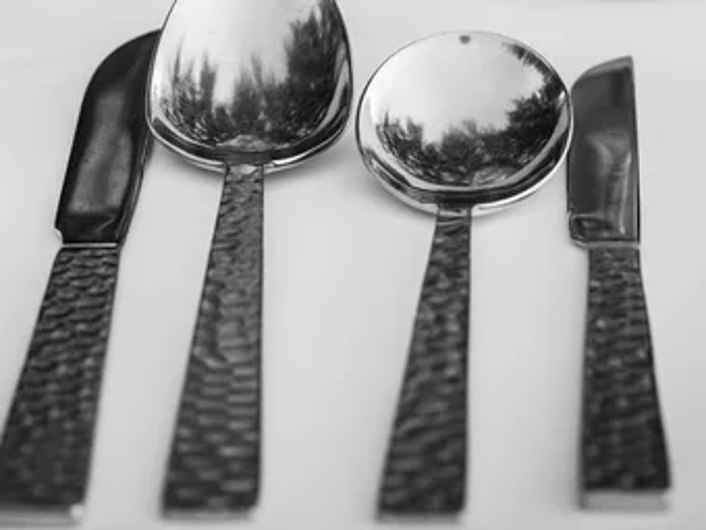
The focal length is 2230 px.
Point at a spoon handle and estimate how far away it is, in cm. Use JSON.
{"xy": [225, 366], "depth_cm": 44.7}
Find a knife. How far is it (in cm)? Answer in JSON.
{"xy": [77, 306], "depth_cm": 47.0}
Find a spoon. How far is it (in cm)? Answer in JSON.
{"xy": [241, 127], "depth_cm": 53.0}
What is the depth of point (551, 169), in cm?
51.0
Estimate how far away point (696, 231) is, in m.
0.498
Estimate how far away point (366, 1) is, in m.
0.632
